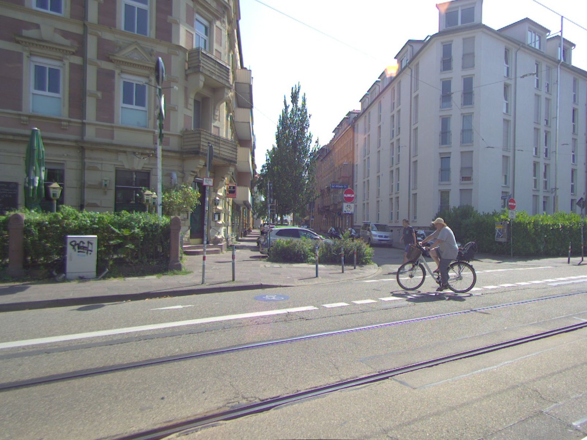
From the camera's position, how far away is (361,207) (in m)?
46.0

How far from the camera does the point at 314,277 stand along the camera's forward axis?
10361mm

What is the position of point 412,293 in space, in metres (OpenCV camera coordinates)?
(2.68, 1.58, 7.92)

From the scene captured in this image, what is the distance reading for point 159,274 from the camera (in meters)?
9.90

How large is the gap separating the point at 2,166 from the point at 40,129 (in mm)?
1790

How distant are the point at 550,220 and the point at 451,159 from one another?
27.9ft

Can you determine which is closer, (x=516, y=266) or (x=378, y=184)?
(x=516, y=266)

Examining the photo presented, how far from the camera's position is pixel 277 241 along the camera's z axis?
49.7 ft

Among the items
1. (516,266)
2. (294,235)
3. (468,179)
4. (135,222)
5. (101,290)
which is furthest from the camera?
(468,179)

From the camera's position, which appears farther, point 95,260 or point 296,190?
point 296,190

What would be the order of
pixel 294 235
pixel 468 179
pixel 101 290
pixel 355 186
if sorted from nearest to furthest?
pixel 101 290 → pixel 294 235 → pixel 468 179 → pixel 355 186

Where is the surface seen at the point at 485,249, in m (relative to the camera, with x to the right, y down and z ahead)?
(11.28, 1.64, 20.45)

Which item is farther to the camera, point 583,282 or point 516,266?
point 516,266

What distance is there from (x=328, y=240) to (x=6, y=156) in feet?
40.8

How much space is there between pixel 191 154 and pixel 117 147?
9.08ft

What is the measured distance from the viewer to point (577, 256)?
1795 cm

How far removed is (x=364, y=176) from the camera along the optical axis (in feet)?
145

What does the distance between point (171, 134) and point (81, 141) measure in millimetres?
3320

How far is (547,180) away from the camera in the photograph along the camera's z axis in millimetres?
29931

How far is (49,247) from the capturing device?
30.2ft

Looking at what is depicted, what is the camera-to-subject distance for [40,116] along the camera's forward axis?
14.0 metres

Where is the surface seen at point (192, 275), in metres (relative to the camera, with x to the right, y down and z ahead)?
(-2.69, 1.43, 9.93)

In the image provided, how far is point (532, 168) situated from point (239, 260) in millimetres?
27498
